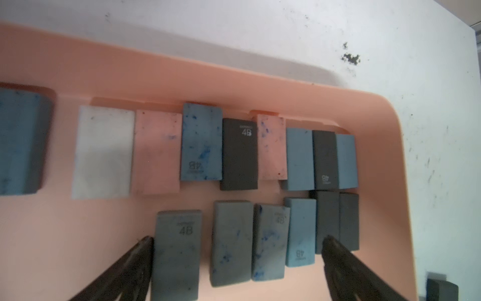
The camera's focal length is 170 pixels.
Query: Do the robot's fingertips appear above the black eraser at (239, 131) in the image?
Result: No
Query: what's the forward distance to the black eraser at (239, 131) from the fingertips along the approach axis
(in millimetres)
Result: Approximately 44 mm
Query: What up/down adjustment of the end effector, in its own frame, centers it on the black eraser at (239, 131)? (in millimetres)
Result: 47 mm up
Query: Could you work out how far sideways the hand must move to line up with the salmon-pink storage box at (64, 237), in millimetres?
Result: 89 mm left
